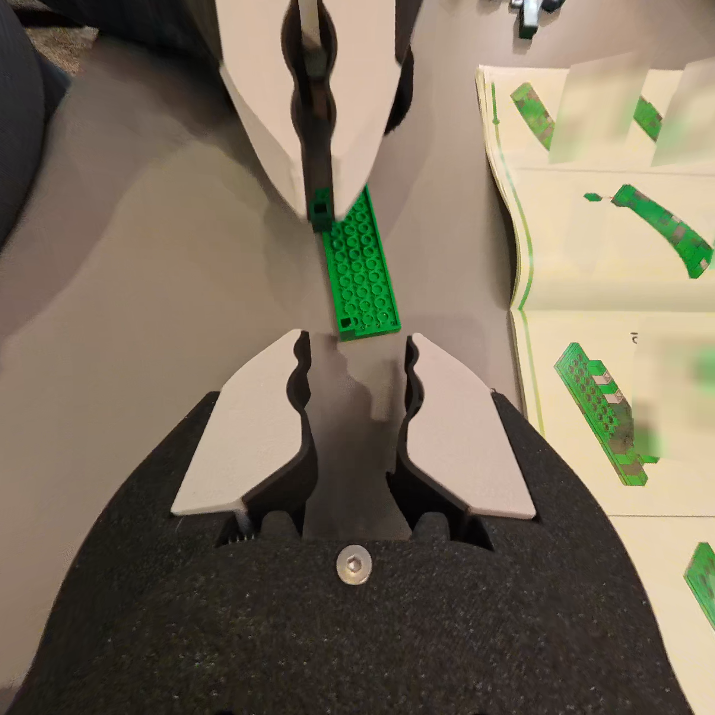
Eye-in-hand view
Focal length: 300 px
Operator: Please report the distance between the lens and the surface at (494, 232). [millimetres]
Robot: 182 mm or so.
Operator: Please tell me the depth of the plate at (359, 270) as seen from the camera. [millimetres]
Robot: Depth: 167 mm.
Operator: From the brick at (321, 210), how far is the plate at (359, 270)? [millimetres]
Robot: I get 50 mm.
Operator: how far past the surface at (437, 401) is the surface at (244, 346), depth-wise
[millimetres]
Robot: The surface at (244, 346) sits 72 mm further back.
